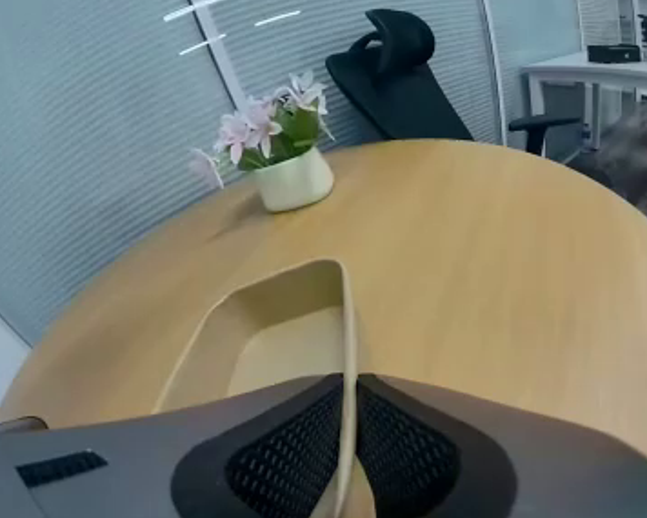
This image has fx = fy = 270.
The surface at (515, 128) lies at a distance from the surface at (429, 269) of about 841 millimeters.
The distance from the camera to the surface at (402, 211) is 309 millimeters.
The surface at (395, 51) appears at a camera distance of 520 millimeters.
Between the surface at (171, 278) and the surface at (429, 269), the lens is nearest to the surface at (429, 269).
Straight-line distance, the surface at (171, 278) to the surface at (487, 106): 1312 millimeters.
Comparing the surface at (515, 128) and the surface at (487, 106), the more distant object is the surface at (487, 106).
